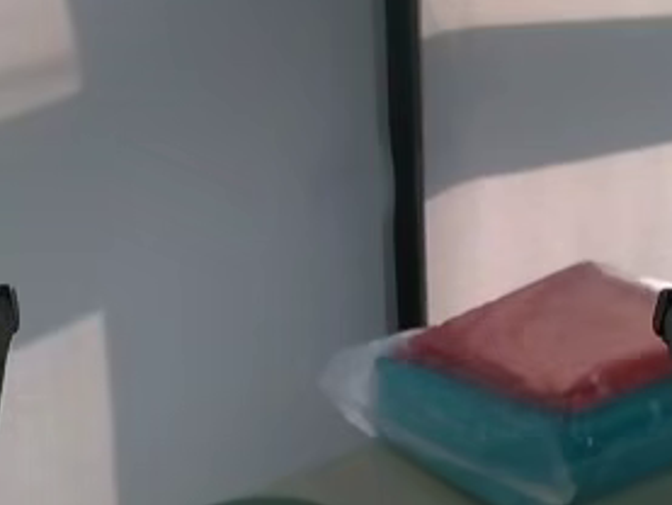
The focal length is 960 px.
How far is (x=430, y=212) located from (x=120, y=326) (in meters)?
0.38

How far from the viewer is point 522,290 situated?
2.593ft

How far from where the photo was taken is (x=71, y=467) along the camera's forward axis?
32.47 inches

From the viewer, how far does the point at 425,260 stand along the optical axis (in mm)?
1058

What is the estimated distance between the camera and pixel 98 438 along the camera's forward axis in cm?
83.8

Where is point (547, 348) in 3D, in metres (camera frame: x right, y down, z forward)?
(0.145, 0.067, 0.681)

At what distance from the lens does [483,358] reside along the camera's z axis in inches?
26.47

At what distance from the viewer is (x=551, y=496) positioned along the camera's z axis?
60.0cm

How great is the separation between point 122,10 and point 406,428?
40.4 cm

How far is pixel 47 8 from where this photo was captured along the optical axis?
735mm

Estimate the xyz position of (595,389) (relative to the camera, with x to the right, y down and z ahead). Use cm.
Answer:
(16.5, 8.8, 63.1)

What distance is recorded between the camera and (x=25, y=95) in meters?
0.74

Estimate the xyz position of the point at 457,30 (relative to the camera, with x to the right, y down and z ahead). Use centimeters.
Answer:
(12.3, -22.9, 100.7)

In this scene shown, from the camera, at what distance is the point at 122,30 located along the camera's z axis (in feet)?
2.56
